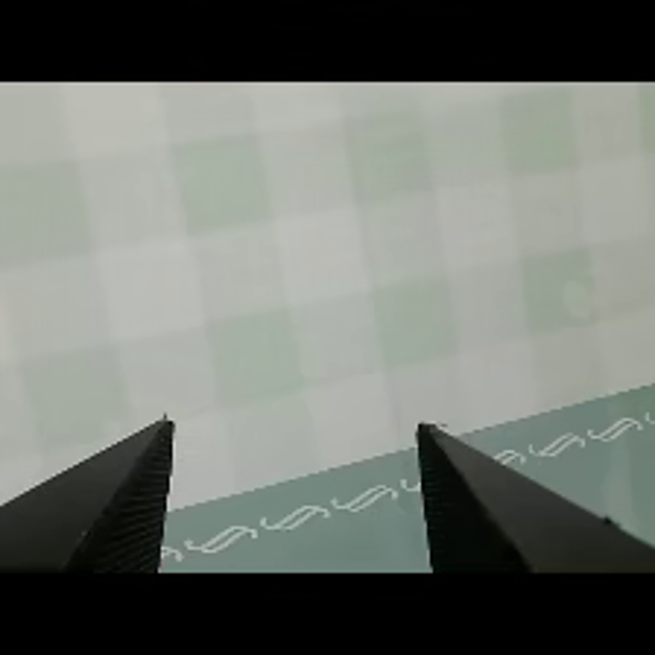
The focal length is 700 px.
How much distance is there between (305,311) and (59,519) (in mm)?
236

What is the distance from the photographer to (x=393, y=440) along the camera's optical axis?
0.327 meters

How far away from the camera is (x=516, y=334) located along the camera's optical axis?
340mm

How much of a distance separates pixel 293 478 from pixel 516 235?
15.6 centimetres

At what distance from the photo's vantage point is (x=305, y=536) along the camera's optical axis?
319 millimetres

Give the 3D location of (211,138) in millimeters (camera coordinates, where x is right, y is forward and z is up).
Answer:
(-40, 299, 85)

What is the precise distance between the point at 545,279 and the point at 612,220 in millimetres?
47

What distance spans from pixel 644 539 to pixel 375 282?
0.202m

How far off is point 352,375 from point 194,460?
0.080 meters

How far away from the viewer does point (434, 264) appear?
0.327m

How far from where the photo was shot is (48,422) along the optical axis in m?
0.289

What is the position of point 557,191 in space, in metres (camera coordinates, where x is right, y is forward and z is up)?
(0.122, 0.341, 0.072)

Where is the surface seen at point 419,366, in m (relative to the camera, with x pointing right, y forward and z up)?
(0.053, 0.328, -0.013)

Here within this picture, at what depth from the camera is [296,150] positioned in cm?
30.8

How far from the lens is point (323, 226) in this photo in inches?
12.31

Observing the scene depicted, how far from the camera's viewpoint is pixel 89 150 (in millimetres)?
287

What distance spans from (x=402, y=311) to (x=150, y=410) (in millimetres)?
121

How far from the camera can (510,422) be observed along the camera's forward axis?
1.122ft
